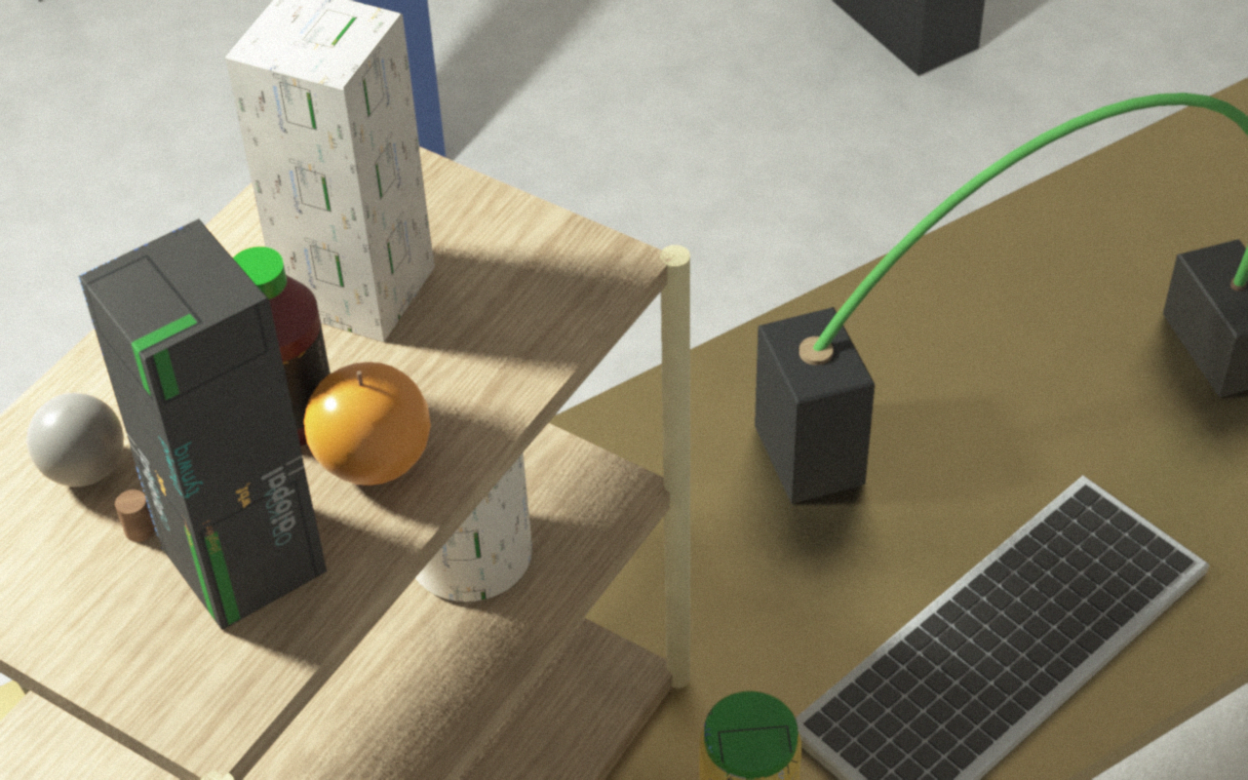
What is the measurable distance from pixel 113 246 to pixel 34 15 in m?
0.587

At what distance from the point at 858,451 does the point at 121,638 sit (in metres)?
0.780

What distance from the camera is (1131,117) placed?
3248 mm

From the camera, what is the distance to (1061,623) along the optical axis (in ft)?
5.512

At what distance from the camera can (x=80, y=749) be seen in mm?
1359

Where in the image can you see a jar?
(750,739)

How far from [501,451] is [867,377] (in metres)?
0.554

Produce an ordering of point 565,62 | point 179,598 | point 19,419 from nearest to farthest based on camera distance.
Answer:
point 179,598, point 19,419, point 565,62

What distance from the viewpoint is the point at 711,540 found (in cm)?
176.5

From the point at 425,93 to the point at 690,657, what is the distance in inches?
62.12

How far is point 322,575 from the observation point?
1166mm

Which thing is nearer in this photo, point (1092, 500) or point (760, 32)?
point (1092, 500)

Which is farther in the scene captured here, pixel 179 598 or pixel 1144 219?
pixel 1144 219

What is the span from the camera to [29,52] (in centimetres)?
341.6

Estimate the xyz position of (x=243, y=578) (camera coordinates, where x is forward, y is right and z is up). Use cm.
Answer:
(112.6, -20.2, -10.0)

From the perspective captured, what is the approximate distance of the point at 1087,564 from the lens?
1.718 m

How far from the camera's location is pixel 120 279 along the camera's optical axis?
1017 mm

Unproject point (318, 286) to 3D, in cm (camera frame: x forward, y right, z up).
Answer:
(126.7, -18.3, 6.2)
